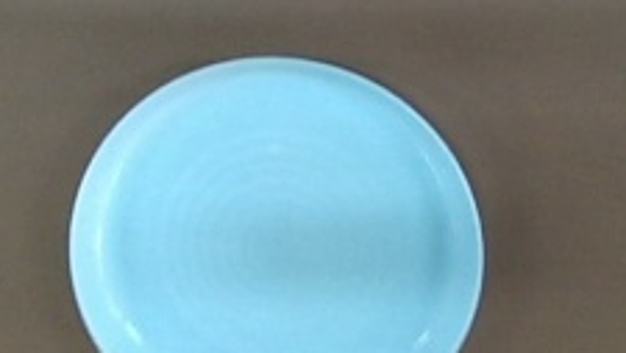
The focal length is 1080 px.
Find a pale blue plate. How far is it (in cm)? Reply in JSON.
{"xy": [276, 232], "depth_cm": 49.4}
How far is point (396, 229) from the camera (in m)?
0.489
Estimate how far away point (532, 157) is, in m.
0.489
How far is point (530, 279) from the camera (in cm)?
50.5
